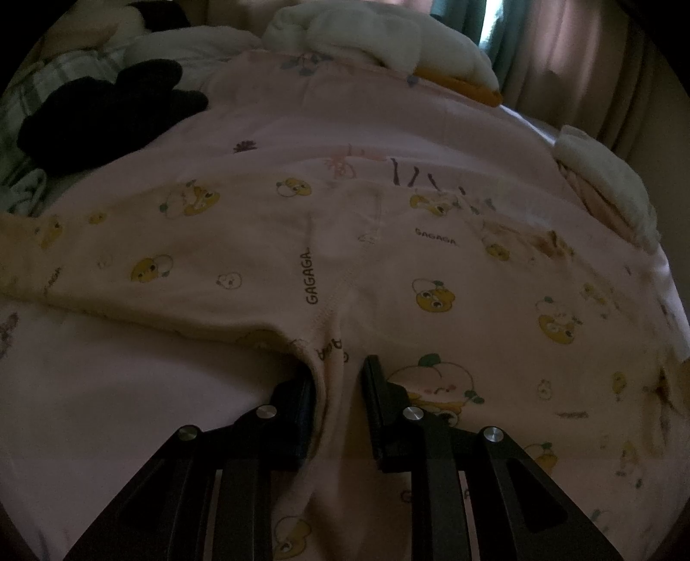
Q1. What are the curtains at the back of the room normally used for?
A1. They are normally used to cover a window and block out light.

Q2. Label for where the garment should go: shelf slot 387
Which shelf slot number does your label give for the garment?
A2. The label gives shelf slot 387 for the garment.

Q3. How do point (244,313) and point (410,269) compare, which is closer to the camera? Tell me briefly.
A3. That's point (244,313).

Q4. Compared with point (245,283), is the printed garment @ (388,268) closer to the camera?
A4. Nope.

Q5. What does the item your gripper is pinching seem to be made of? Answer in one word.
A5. Fabric

Q6. Is point (237,356) nearer to the camera than point (495,431), or the other way round? Tell me briefly.
A6. Point (495,431) is in front.

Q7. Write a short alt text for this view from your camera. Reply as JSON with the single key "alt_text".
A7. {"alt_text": "Two black gripper fingers pinching a pale garment with yellow cartoon prints, laid out on a bed in a dim room"}

